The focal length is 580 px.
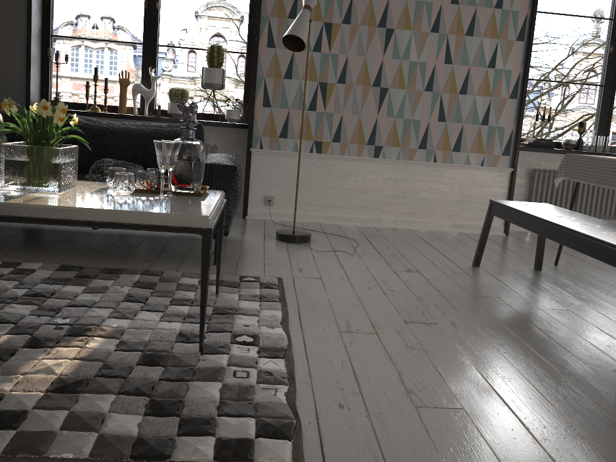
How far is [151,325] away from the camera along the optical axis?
2283 mm

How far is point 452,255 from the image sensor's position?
4.12m

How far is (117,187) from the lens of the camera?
2.29 metres

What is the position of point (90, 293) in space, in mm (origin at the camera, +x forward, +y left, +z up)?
(2649, 980, -279)

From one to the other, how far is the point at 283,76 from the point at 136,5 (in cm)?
3247

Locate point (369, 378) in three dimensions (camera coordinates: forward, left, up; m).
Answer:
(2.02, -0.21, -0.51)

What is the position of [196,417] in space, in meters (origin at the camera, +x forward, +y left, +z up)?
(1.63, 0.31, -0.51)

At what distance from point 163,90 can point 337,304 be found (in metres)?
33.9

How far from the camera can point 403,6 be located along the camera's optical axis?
473 cm

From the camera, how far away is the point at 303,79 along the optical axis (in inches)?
188

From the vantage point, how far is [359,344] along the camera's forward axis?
2.33 m

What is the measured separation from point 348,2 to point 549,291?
9.20ft

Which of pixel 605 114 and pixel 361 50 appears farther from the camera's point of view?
pixel 605 114

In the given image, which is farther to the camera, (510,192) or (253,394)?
(510,192)

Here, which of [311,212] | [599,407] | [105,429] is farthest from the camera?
[311,212]

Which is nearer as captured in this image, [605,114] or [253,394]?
[253,394]

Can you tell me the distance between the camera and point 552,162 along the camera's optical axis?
17.6ft

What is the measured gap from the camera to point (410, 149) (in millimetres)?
4962

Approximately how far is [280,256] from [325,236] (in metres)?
0.84

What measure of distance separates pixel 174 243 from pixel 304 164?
61.0 inches

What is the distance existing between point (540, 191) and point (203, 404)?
4433 millimetres

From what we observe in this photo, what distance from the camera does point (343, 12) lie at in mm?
4705

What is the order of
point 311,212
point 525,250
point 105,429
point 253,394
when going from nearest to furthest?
point 105,429
point 253,394
point 525,250
point 311,212
